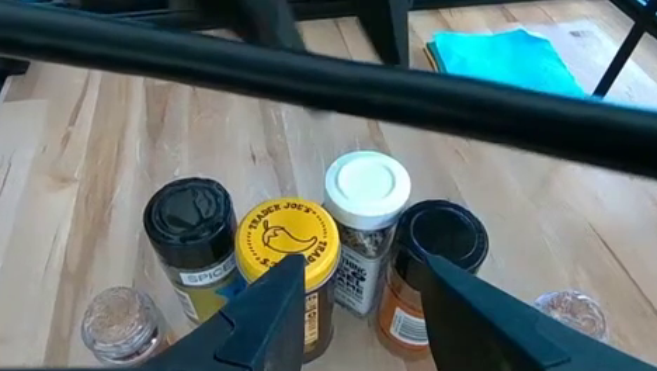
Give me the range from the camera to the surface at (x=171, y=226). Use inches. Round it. Roughly 9 inches from the viewpoint.
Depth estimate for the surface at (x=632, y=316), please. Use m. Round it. It's about 0.31 metres away.
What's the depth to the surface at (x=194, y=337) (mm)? Estimated at 65 millimetres.
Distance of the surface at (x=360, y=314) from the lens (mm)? Estimated at 297 millimetres.
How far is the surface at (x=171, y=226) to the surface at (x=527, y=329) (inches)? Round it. Close to 7 inches.
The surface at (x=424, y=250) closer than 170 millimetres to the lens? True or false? False
